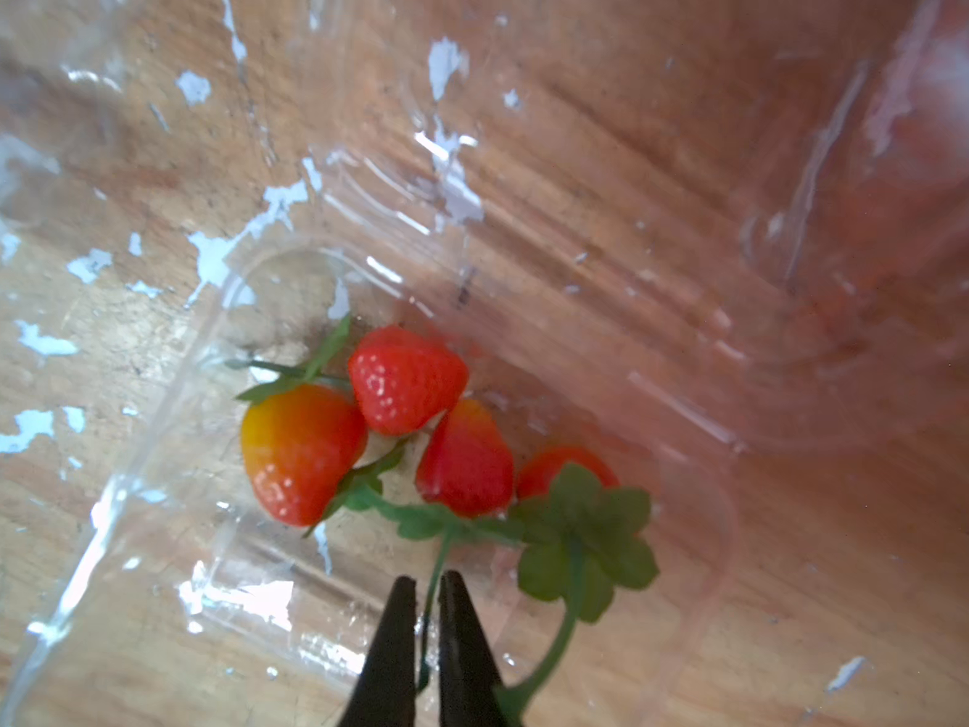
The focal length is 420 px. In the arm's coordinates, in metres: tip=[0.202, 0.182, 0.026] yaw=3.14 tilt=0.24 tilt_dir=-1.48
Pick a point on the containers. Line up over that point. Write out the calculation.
Containers: at (107, 501)
Where the gripper would land: (435, 563)
Gap right in the picture ≈ -0.084 m
Gap up in the picture ≈ 0.014 m
Picture right, in the arm's axes = (cos(yaw), sin(yaw)) = (cos(3.14), sin(3.14)) = (-1.000, 0.002)
Picture up, in the arm's axes = (-sin(yaw), cos(yaw)) = (-0.002, -1.000)
Move = gap right × picture right + gap up × picture up = -0.084 × (-1.000, 0.002) + 0.014 × (-0.002, -1.000) = (0.084, -0.014) m
Target = tip + move = (0.202, 0.182) + (0.084, -0.014) = (0.286, 0.168) m
Distance to move = √(0.084² + (-0.014)²) = 0.085 m
Lined up to begin with (within 0.02 m)? 0.085 ≥ 0.02, so no
